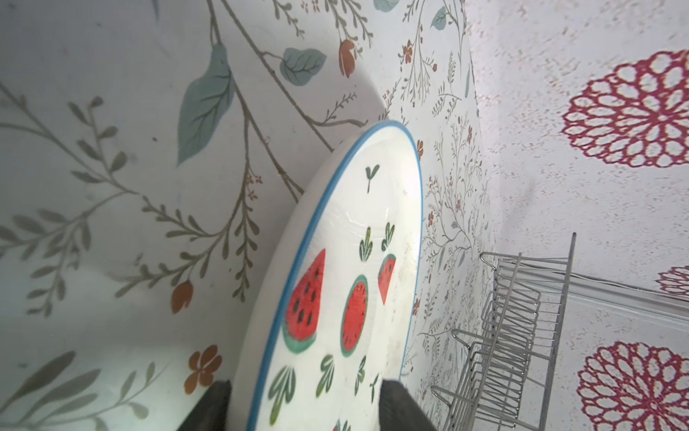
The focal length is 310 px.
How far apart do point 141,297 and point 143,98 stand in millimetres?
57

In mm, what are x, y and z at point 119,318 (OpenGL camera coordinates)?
(-69, -29, -86)

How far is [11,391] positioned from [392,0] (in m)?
0.23

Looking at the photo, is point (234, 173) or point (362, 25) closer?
point (234, 173)

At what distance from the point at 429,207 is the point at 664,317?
68.4cm

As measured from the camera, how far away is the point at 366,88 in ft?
0.60

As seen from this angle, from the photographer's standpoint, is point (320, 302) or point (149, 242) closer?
point (149, 242)

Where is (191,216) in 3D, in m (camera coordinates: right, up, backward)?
(-0.053, 0.000, -0.101)

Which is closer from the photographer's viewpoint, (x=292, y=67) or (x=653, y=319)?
(x=292, y=67)

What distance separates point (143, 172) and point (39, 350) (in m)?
0.05

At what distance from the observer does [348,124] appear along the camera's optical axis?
0.17m

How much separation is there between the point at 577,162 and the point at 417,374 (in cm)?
36.7

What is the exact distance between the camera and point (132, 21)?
3.13 inches

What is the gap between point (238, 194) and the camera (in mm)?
117

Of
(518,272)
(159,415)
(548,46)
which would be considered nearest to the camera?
(159,415)

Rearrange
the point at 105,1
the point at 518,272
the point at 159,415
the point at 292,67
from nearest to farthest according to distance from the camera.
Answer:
the point at 105,1 < the point at 159,415 < the point at 292,67 < the point at 518,272

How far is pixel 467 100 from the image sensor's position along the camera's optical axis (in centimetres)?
34.6

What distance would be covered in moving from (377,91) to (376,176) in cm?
5.3

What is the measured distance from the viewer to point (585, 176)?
1.652 ft

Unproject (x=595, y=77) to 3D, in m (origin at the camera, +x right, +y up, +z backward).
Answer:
(0.268, 0.139, -0.377)

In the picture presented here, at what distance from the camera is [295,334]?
137 mm

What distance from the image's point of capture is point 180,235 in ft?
0.33

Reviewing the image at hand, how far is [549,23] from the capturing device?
34.4 cm
